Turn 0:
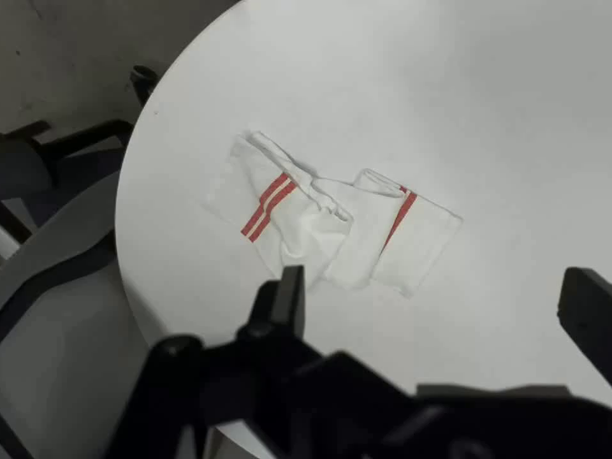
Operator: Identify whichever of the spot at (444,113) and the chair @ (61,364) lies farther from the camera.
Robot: the chair @ (61,364)
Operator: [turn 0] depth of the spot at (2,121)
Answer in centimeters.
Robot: approx. 175.6cm
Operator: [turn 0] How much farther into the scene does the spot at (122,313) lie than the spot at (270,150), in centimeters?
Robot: approx. 17.6cm
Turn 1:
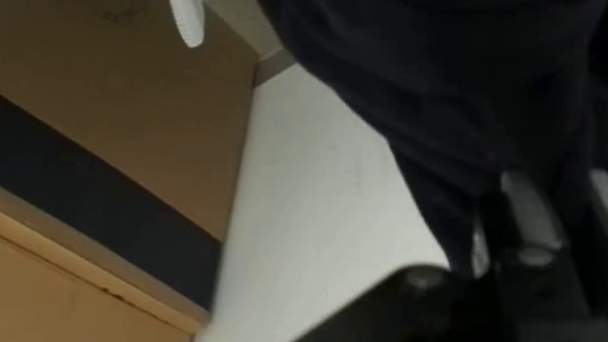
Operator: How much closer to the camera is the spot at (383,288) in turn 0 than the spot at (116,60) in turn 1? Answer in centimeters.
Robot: 77.4cm
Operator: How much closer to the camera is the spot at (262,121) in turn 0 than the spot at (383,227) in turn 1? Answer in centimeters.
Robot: 64.4cm
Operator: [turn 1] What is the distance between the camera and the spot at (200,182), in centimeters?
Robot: approx. 147.8cm
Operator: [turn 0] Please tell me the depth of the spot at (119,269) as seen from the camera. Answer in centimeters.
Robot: approx. 77.4cm
